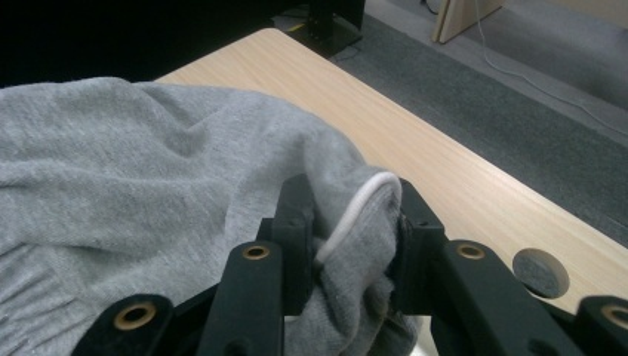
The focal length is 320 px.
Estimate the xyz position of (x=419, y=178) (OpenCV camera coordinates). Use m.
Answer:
(0.125, 0.000, 0.374)

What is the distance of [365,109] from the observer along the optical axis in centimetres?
44.4

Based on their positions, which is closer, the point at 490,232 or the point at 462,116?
the point at 490,232

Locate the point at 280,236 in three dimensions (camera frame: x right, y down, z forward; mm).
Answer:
(-8, 14, 76)

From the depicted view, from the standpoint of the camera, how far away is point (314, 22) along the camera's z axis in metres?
1.487

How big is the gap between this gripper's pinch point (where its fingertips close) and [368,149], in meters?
0.300

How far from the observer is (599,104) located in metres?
1.238

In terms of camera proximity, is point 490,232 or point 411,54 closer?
point 490,232

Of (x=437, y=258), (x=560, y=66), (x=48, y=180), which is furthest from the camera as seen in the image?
(x=560, y=66)

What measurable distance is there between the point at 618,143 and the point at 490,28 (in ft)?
2.484

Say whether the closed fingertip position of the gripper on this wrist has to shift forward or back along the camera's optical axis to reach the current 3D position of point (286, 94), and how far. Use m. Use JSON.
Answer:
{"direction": "forward", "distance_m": 0.357}

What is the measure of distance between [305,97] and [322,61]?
87mm

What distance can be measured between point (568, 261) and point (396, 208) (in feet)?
1.070

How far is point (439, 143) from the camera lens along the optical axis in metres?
0.404

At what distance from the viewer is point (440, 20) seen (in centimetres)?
144.7

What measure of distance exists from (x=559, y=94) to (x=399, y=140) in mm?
1272

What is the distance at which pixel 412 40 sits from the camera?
152.7 centimetres

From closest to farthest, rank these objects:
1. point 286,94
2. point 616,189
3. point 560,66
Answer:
point 286,94
point 616,189
point 560,66

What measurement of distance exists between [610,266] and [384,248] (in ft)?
1.167

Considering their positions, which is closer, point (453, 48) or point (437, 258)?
point (437, 258)

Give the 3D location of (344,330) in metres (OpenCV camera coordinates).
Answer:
(0.008, 0.037, 0.079)

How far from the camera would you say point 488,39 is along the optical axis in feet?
4.922

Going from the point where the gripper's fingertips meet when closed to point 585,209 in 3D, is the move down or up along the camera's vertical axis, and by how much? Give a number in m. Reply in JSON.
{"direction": "down", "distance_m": 0.089}

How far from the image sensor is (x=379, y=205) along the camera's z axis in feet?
0.283

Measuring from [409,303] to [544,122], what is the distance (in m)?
1.431

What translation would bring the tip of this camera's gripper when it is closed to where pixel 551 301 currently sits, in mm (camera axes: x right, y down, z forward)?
(208, 103, 177)

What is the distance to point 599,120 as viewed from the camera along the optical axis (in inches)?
46.97
